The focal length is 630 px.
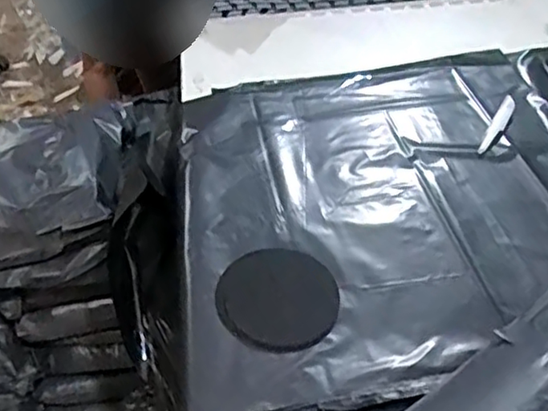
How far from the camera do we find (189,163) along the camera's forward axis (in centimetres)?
89.4

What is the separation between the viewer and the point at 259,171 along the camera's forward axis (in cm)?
88.0

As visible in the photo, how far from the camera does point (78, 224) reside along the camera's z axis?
908 millimetres

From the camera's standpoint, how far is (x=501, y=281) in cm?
74.2

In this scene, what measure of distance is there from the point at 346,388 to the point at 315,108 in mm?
466

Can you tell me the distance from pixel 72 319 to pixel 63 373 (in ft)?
0.507

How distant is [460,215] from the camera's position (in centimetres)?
82.1

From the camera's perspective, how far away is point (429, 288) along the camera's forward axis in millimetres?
745

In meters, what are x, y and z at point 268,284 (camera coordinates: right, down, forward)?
(-0.007, 0.094, 0.743)

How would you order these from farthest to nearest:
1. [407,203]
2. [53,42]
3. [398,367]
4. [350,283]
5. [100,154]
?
1. [53,42]
2. [100,154]
3. [407,203]
4. [350,283]
5. [398,367]

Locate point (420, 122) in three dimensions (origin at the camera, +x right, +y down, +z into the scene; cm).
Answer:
(21.9, -12.5, 94.3)

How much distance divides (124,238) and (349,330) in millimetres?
370

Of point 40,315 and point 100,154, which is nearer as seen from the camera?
point 100,154

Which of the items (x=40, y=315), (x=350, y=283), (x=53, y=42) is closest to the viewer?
(x=350, y=283)

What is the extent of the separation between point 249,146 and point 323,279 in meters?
0.259

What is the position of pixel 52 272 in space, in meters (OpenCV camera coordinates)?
(-0.348, 0.106, 0.974)

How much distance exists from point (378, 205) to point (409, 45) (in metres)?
0.446

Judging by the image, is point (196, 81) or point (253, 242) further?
point (196, 81)

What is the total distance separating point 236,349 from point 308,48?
24.87 inches

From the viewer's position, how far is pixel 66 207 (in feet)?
3.006

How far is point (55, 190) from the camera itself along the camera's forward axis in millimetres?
937

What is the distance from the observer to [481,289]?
0.738 meters

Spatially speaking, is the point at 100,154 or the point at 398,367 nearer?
the point at 398,367
